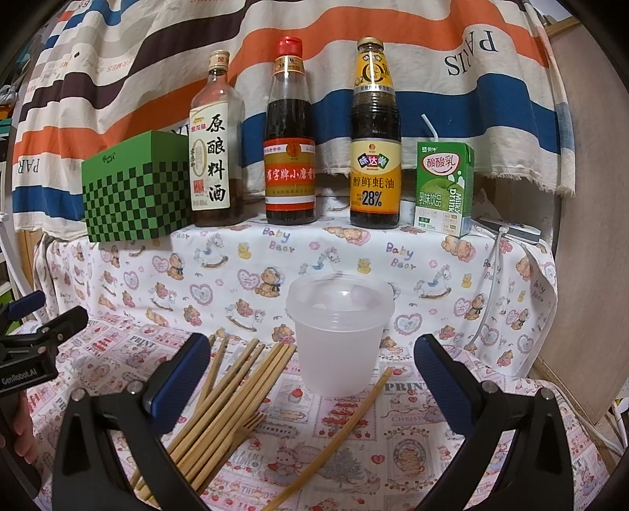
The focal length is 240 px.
Question: When you look at this photo, can you tell me which of the two, the spot at <379, 175> or the spot at <131, 271>, is positioned farther away from the camera that took it?
Answer: spot at <131, 271>

Question: When you look at this photo, can you tell me which of the two, the spot at <140, 130> or the spot at <388, 257>, is positioned farther away from the camera that took it?
Answer: spot at <140, 130>

Question: When you look at this photo, can you tell me which of the two, the spot at <448, 373> or the spot at <222, 301>, is positioned farther away from the camera that took it?
Answer: spot at <222, 301>

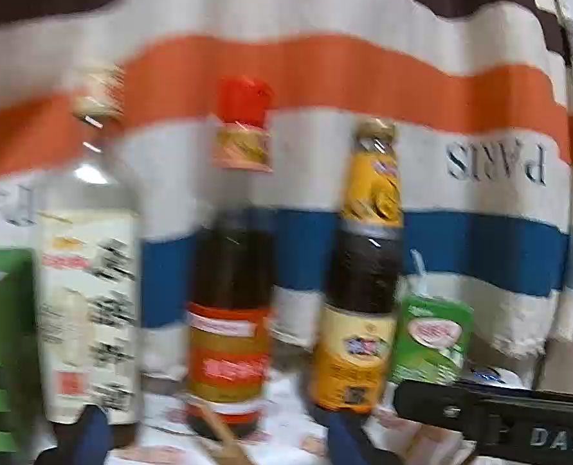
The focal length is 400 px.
Question: When you look at this photo, can you tell me which of the two, the spot at <404, 356> or the spot at <144, 176>, is positioned farther away from the camera that took it?
Answer: spot at <404, 356>

Question: When you look at this photo, can you tell me which of the two, the spot at <386, 110> or the spot at <24, 422>, is positioned farther away from the camera that took it?
Answer: spot at <386, 110>

Question: When you look at this photo, can you tell me which of the two, the spot at <254, 113> or the spot at <85, 460>, is positioned farther away from the camera that took it?
Answer: spot at <254, 113>

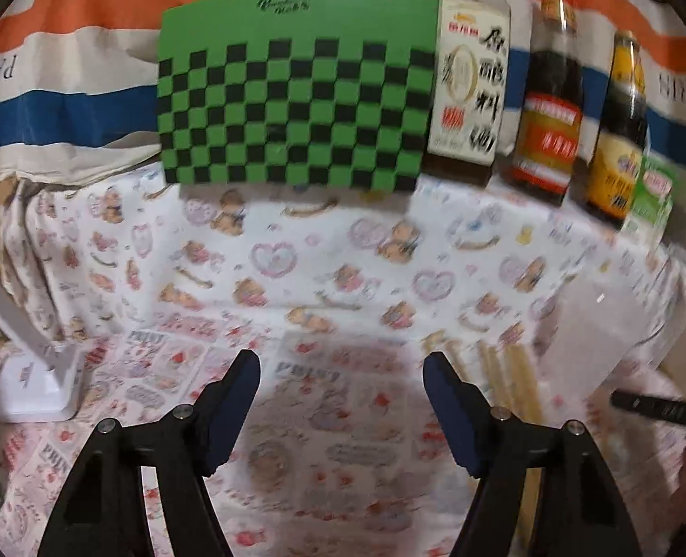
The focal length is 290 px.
Question: When you look at this photo, can you tell me which of the two, the spot at <538, 84> or the spot at <223, 421>, is positioned farther away from the camera that took it?
Answer: spot at <538, 84>

Question: When you look at this photo, can you tell me which of the two, the spot at <340, 496> or the spot at <489, 374>, is positioned farther away from the camera that took it?
Answer: spot at <489, 374>

Question: When you look at this photo, can you tell me which of the two, the spot at <304, 196> or the spot at <289, 117>, is positioned farther away from the camera that took it?
Answer: spot at <304, 196>

